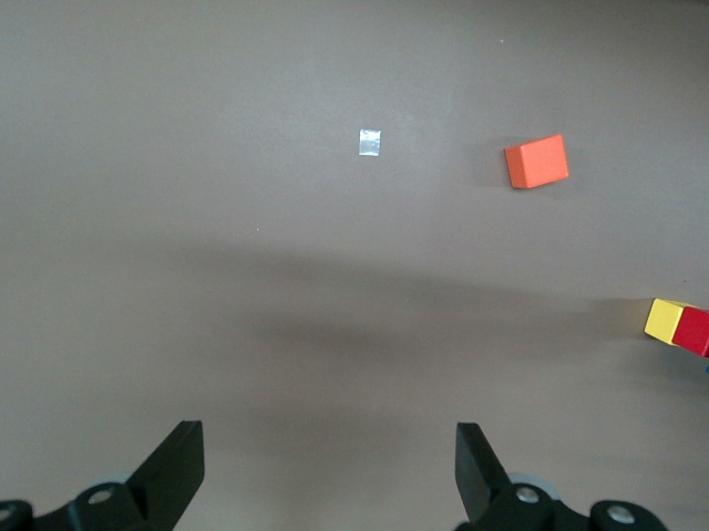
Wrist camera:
In order to align with the red block located at (537, 163), should the arm translate left or right?

Right

Forward distance along the gripper's axis, fingertips to the red block located at (537, 163)? A rough figure will do. Say it as you would aloud.

Thirty-three centimetres

Up-down offset from the TCP line to the red block located at (537, 163), per the wrist camera? A rough figure will do. Say it as you would aloud.

Up fifteen centimetres

